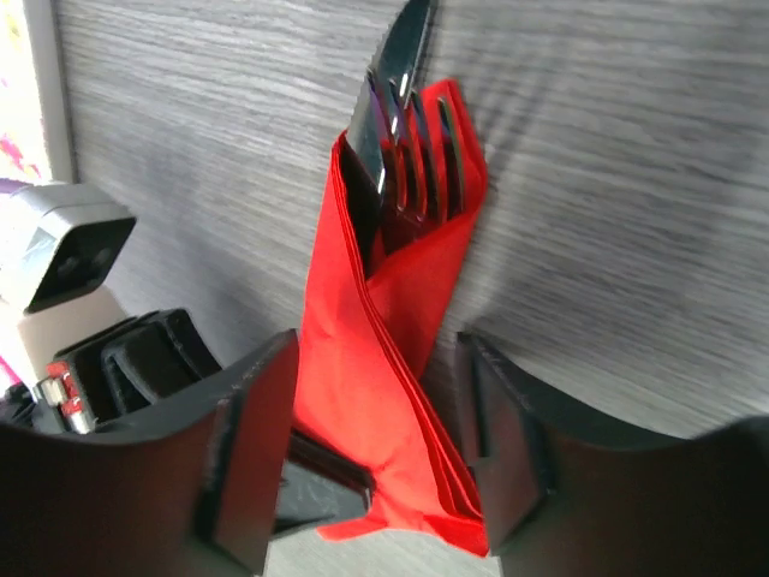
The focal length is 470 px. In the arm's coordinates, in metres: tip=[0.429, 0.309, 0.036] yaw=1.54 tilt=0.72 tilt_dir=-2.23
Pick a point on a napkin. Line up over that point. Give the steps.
Napkin: at (369, 329)
Spot straight below the gripper: (377, 344)
Offset right in the picture ≈ -0.002 m
Offset up in the picture ≈ 0.005 m
Picture right, in the arm's axes = (cos(yaw), sin(yaw)) = (cos(1.54), sin(1.54)) = (0.031, 1.000)
Picture up, in the arm's axes = (-sin(yaw), cos(yaw)) = (-1.000, 0.031)
Move = offset right × picture right + offset up × picture up = -0.002 × (0.031, 1.000) + 0.005 × (-1.000, 0.031) = (-0.005, -0.002) m
Target = tip + move = (0.429, 0.309) + (-0.005, -0.002) = (0.424, 0.307) m
Distance to move = √((-0.005)² + (-0.002)²) = 0.005 m
Already lined up (within 0.02 m)? 0.005 < 0.02, so yes
